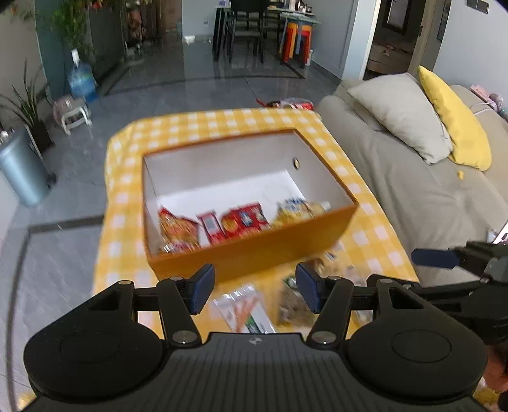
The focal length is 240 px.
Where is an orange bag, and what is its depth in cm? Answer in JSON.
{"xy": [178, 228], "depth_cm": 34.5}
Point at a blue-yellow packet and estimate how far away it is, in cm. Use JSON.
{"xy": [298, 209], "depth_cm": 38.2}
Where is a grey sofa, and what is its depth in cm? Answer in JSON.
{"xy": [413, 190], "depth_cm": 57.4}
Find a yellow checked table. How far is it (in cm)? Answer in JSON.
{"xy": [222, 124], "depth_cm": 64.7}
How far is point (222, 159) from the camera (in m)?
0.440
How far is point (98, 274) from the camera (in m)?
0.336
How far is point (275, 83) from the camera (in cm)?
202.0
